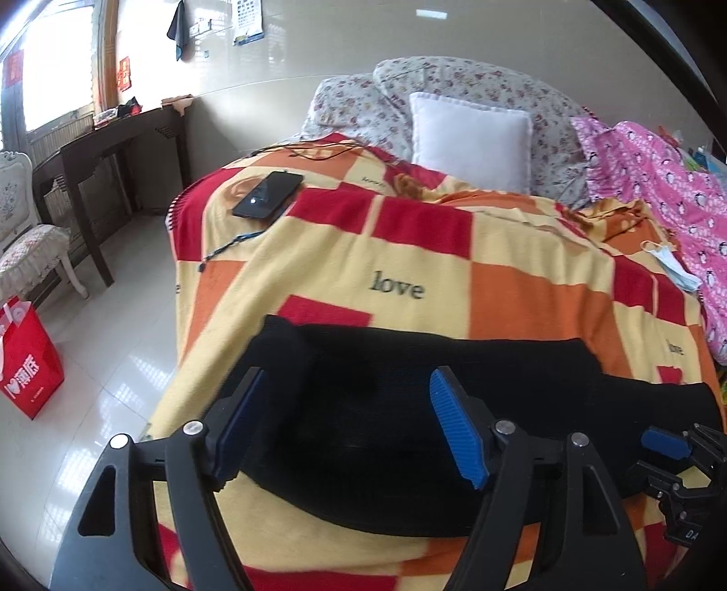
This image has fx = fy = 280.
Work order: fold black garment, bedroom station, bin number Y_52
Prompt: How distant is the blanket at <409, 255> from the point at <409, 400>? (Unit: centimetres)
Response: 17.3

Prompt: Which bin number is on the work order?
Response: The bin number is Y_52.

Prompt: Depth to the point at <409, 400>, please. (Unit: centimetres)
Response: 17.4

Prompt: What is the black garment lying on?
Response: A bed with a patterned cover

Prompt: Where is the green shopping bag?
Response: The bag is red, on the floor at left

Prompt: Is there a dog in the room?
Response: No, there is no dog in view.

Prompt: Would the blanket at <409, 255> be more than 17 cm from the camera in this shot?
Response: yes

